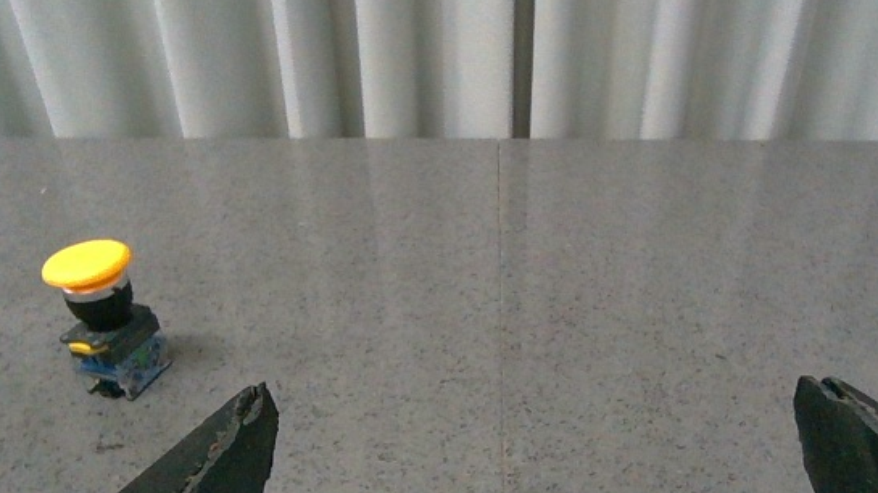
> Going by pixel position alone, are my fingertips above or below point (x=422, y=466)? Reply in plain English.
In the camera image, the fingertips are above point (x=422, y=466).
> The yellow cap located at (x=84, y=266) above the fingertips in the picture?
Yes.
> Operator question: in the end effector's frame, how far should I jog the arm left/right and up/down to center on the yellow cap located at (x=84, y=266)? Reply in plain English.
Aligning the claw with the yellow cap located at (x=84, y=266) in the end effector's frame takes 18.8 cm left and 8.6 cm down.
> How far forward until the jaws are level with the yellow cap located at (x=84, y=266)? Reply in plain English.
The gripper's remaining advance to be level with the yellow cap located at (x=84, y=266) is 18.3 cm.
